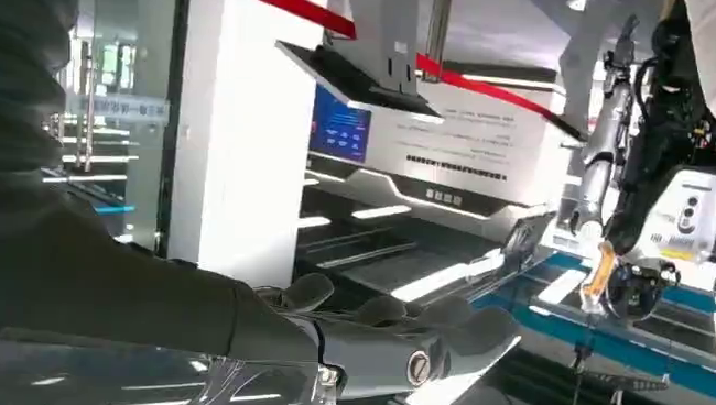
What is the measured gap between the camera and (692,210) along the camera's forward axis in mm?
1582

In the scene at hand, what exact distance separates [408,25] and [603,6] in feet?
7.62

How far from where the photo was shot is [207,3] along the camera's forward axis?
3087 millimetres

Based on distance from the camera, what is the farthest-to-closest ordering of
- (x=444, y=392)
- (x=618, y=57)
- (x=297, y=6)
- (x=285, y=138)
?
1. (x=285, y=138)
2. (x=444, y=392)
3. (x=618, y=57)
4. (x=297, y=6)

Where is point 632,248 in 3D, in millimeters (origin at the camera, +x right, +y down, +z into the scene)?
(977, 163, 1640)

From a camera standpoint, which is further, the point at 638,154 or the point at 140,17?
the point at 140,17

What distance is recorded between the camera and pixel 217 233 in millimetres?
3329

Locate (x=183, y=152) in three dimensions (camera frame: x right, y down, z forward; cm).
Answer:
(-118.2, -34.4, 330.1)

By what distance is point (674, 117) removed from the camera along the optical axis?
5.168 ft

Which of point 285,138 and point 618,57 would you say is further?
point 285,138

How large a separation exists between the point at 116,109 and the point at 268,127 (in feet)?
3.30

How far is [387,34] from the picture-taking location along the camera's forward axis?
49.60 inches

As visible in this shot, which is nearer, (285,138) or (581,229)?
(581,229)

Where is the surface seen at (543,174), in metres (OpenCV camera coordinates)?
(2.533, -0.383, 6.348)

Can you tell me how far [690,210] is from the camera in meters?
1.58

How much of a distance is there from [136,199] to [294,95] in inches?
52.50

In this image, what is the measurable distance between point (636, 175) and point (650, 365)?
95.87 inches

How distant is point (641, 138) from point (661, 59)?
282 millimetres

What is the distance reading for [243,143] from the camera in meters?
3.33

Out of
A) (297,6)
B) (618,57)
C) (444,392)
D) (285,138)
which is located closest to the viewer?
(297,6)

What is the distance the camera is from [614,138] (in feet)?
5.36

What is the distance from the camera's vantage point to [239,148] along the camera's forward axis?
3.31 meters

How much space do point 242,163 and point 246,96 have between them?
461mm
